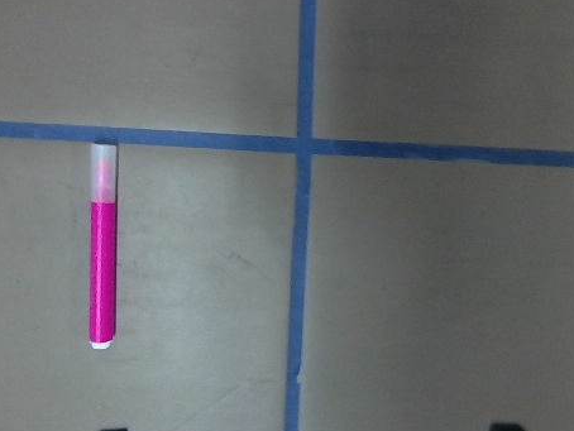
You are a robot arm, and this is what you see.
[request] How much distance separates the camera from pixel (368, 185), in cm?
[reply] 38.4
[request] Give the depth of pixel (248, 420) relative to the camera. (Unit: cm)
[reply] 40.4
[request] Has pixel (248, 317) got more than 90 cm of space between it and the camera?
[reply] No
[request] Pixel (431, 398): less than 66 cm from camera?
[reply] Yes
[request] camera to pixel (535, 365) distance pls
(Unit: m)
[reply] 0.405
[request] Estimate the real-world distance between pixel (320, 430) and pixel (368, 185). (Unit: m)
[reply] 0.174
